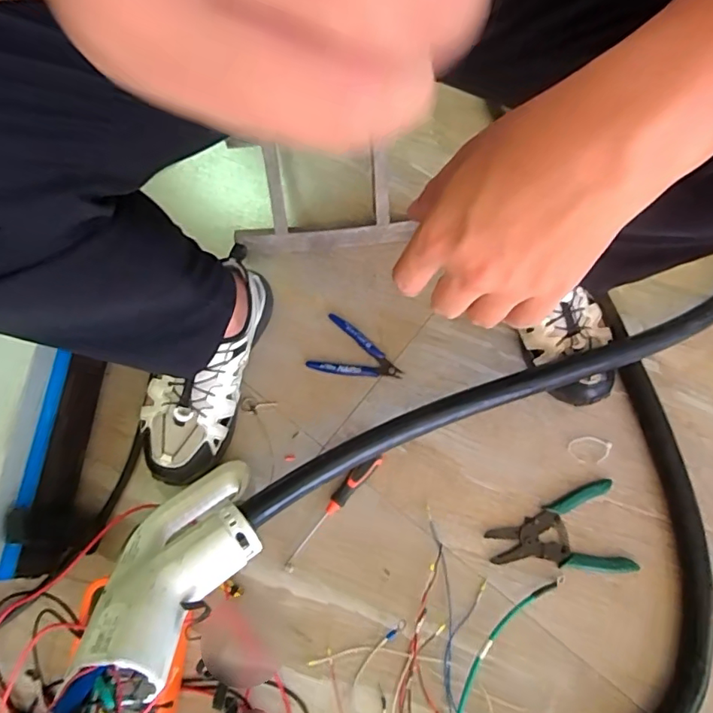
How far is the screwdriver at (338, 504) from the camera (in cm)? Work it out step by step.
Edge pixels: (378, 456), (284, 569)
Real size across the view ≈ 17.1 cm
Size in the image = √((378 − 284)² + (569 − 456)²) = 147 px
Focal length ≈ 520 px
Depth = focal length × real size / size in the image = 520 × 17.1 / 147 = 60.5 cm
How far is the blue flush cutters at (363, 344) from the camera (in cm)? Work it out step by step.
Edge pixels: (305, 363), (402, 374)
Real size across the view ≈ 12.6 cm
Size in the image = √((402 − 305)² + (374 − 363)²) = 98 px
Depth = focal length × real size / size in the image = 520 × 12.6 / 98 = 66.9 cm
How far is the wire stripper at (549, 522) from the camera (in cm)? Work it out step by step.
Edge pixels: (492, 563), (638, 564)
Real size across the view ≈ 16.9 cm
Size in the image = √((638 − 492)² + (564 − 563)²) = 146 px
Depth = focal length × real size / size in the image = 520 × 16.9 / 146 = 60.2 cm
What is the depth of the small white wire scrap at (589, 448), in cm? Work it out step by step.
Edge pixels: (566, 449), (612, 449)
Real size across the view ≈ 5.6 cm
Size in the image = 612 − 566 = 46 px
Depth = focal length × real size / size in the image = 520 × 5.6 / 46 = 63.3 cm
